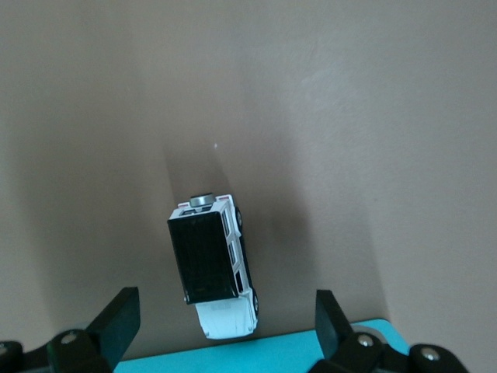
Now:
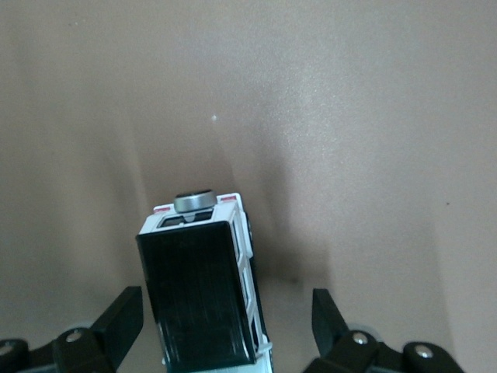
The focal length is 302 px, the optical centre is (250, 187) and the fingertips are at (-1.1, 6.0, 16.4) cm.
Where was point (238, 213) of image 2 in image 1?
[228, 207]
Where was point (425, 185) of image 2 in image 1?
[359, 188]
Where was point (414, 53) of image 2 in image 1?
[350, 100]
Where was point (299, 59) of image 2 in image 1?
[270, 106]
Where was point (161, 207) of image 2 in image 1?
[182, 204]
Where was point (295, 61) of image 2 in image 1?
[267, 107]
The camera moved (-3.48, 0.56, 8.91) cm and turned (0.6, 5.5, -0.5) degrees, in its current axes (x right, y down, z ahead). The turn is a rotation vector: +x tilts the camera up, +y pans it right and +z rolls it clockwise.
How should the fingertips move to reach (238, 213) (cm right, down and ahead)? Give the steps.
Match in image 1: (228, 207)
Lens distortion: small
Corrected for the turn = (228, 207) rotated by (-0.6, -5.5, 0.5) degrees = (198, 210)
Parallax in x = 198 - 238 = -40 px
Pixels from centre = 198 - 250 = -52 px
Depth = (focal length * move right - pixels from centre * move ahead) / parallax = (302 * (-3.48) - (-52) * 8.91) / (-40) = (-1050.96 - (-463.32)) / (-40) = -587.64 / (-40) = 14.7 cm
Right of the camera = (x - centre x) * depth / focal length = (238 - 250) * 14.7 / 302 = -0.6 cm
Down from the camera = (y - centre y) * depth / focal length = (213 - 187) * 14.7 / 302 = 1.3 cm
From the fingertips = (right, down, depth) - fingertips = (-0.6, 1.3, 14.7) - (-1.1, 6.0, 16.4) = (0.5, -4.7, -1.7) cm
Between the fingers? no
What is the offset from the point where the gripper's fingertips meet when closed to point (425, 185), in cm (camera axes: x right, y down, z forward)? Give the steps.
Match in image 1: (359, 188)
Lens distortion: small
Corrected for the turn = (359, 188) rotated by (-0.6, -5.5, 0.5) degrees = (327, 192)
Parallax in x = 327 - 425 = -98 px
Pixels from centre = 327 - 250 = 77 px
Depth = (focal length * move right - pixels from centre * move ahead) / parallax = (302 * (-3.48) - 77 * 8.91) / (-98) = (-1050.96 - 686.07) / (-98) = -1737.03 / (-98) = 17.7 cm
Right of the camera ≈ 10.4 cm
Down from the camera ≈ -0.1 cm
From the fingertips = (right, down, depth) - fingertips = (10.4, -0.1, 17.7) - (-1.1, 6.0, 16.4) = (11.5, -6.1, 1.3) cm
Between the fingers? no
